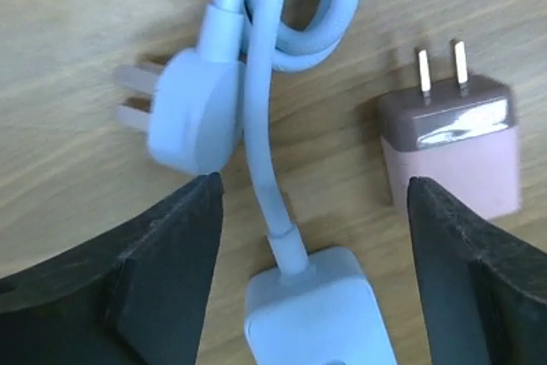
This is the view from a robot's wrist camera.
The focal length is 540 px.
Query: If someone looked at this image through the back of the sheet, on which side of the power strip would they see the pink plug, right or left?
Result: Left.
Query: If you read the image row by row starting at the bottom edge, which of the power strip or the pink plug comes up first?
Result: The power strip.
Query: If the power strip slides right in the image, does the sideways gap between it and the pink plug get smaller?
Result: Yes.
